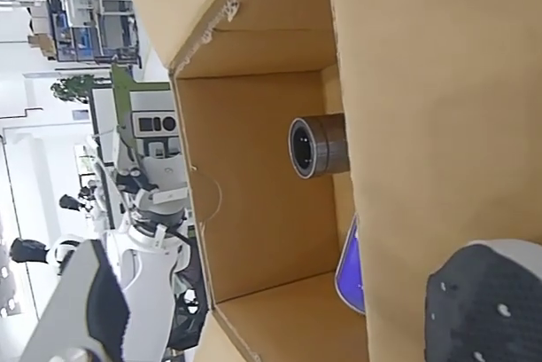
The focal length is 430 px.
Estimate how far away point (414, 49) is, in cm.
10.6
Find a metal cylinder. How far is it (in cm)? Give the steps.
Pixel: (316, 141)
Edge pixels: (315, 116), (321, 174)
Size in pixels = sqrt((321 - 315)^2 + (174 - 116)^2) = 58 px
True size: about 4.6 cm
Distance from the camera = focal length * true size / size in pixels = 430 * 4.6 / 58 = 34.1 cm
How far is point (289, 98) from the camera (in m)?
0.433
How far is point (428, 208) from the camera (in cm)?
11.4
